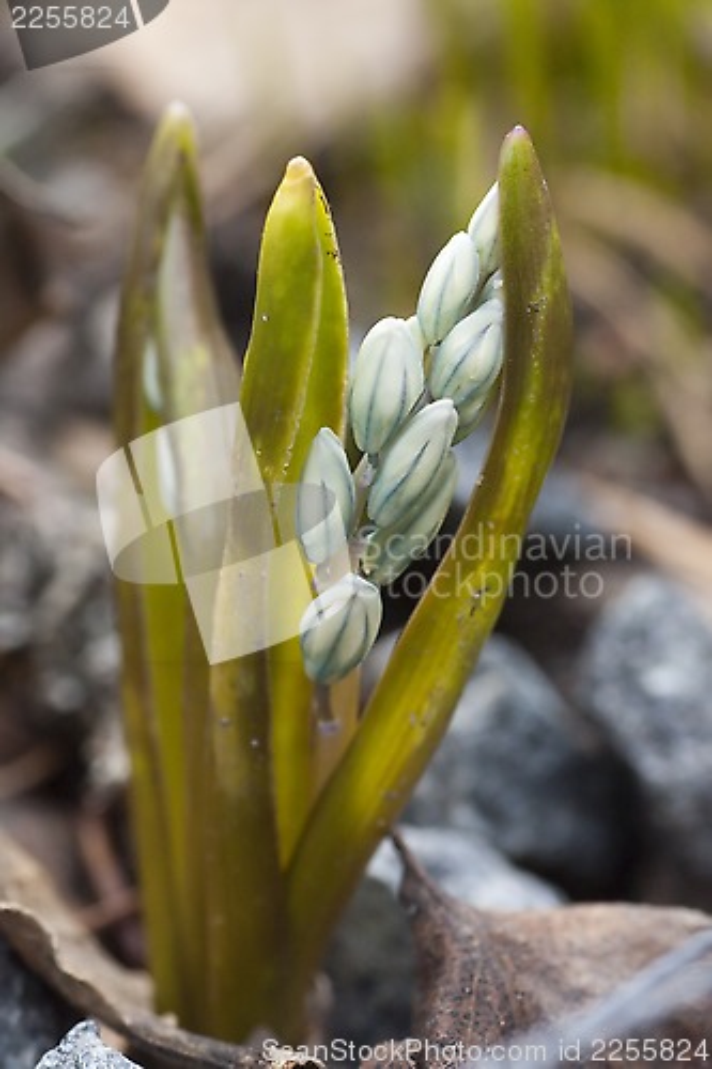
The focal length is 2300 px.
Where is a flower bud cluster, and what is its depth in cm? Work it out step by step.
Pixel: (400, 445)
Edge pixels: (311, 676), (494, 184)
Size in the image = sqrt((494 - 311)^2 + (676 - 184)^2) = 525 px
Physical size: about 4.2 cm
Depth = focal length * physical size / size in the image = 2300 * 4.2 / 525 = 18.4 cm
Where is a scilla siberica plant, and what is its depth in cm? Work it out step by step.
Pixel: (347, 531)
Edge pixels: (212, 1031), (514, 133)
Size in the image = sqrt((514 - 212)^2 + (1031 - 133)^2) = 947 px
Physical size: about 8.0 cm
Depth = focal length * physical size / size in the image = 2300 * 8.0 / 947 = 19.4 cm
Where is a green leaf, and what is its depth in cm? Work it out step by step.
Pixel: (161, 614)
Edge pixels: (167, 114), (167, 1005)
Size in the image = 1005 - 114 = 891 px
Physical size: about 8.5 cm
Depth = focal length * physical size / size in the image = 2300 * 8.5 / 891 = 21.9 cm
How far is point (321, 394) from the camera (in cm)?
19.0
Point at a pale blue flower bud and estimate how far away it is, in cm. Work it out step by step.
Pixel: (383, 383)
Edge pixels: (368, 452), (400, 319)
Size in the image = sqrt((400 - 368)^2 + (452 - 319)^2) = 137 px
Physical size: about 1.1 cm
Depth = focal length * physical size / size in the image = 2300 * 1.1 / 137 = 18.5 cm
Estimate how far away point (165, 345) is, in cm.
22.2
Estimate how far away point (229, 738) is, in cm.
19.5
